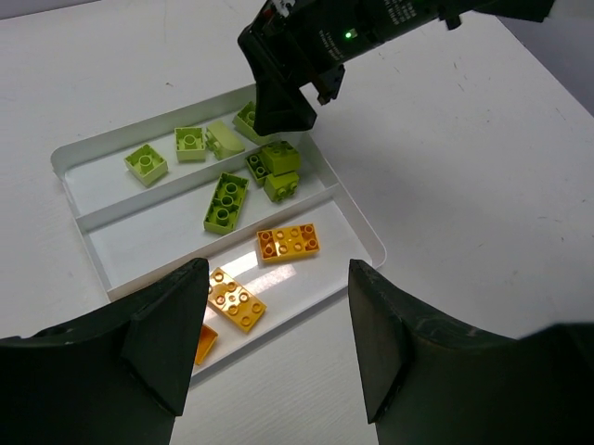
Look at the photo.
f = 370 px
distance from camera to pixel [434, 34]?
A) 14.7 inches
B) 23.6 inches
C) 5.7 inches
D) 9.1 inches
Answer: B
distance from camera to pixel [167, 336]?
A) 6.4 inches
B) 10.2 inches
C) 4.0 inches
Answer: C
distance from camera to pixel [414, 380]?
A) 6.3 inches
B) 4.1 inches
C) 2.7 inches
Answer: C
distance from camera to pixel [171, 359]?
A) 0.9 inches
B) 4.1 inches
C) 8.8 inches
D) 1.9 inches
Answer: B
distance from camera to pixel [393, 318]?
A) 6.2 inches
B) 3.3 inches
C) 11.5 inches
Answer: B
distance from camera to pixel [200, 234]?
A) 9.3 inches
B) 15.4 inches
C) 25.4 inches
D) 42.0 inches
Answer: B
